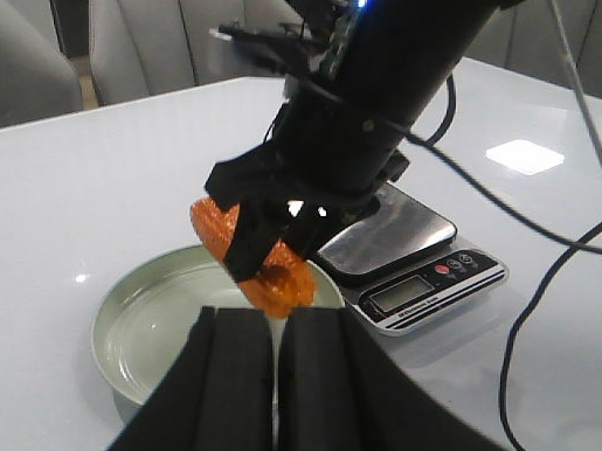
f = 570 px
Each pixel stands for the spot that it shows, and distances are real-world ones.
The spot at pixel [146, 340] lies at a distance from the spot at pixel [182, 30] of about 93.9 cm.
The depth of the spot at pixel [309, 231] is 38.2 cm.
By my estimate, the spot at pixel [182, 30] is 122.3 cm from the camera.
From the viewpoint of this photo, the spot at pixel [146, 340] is 44.6 cm away.
